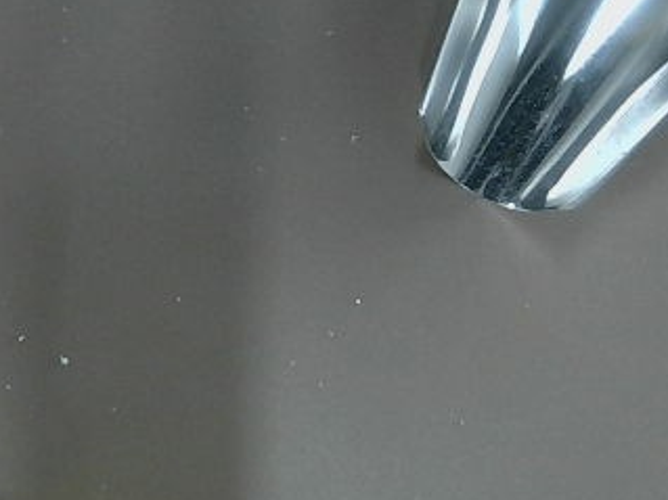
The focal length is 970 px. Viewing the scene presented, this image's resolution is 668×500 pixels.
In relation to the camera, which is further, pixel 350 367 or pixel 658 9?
pixel 350 367

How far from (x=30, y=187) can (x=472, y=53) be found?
0.594ft

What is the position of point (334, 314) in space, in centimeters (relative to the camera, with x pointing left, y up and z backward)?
(0.0, -2.5, -38.2)

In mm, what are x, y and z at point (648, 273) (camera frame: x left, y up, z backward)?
(-121, -9, -377)

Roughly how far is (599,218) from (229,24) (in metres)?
0.164

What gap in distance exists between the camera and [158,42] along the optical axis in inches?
15.02

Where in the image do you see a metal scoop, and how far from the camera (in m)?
(597, 7), 0.351 m

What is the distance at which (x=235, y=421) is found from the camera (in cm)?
38.4

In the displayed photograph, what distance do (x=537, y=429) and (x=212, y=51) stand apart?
0.642 ft

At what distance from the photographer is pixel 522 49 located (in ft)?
1.164

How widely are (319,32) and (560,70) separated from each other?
9.4 centimetres

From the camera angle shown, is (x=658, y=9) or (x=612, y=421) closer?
(x=658, y=9)

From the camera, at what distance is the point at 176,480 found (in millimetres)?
385

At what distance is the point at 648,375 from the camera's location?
378mm

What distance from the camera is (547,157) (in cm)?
36.0

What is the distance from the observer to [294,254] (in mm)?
382

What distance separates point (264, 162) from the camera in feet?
1.251
